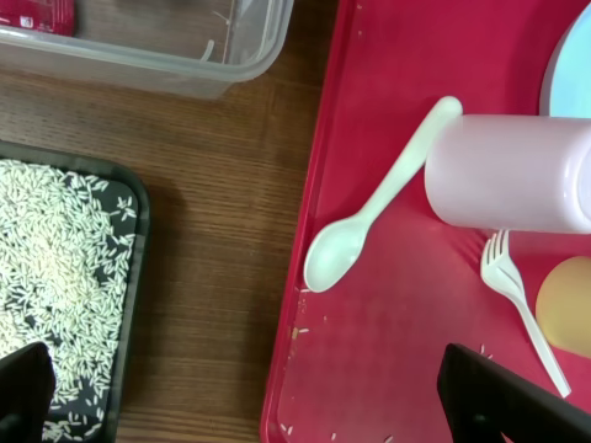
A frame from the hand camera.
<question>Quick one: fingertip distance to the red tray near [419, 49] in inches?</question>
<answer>10.1</answer>
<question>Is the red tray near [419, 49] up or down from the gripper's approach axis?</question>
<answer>up</answer>
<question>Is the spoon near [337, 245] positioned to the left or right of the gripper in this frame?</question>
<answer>right</answer>
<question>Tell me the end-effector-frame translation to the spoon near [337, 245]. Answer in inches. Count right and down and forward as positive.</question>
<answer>(2.3, 2.2, 6.2)</answer>
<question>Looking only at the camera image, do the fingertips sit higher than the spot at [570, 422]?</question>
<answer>yes</answer>
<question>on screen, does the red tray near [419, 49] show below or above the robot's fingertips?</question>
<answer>above</answer>
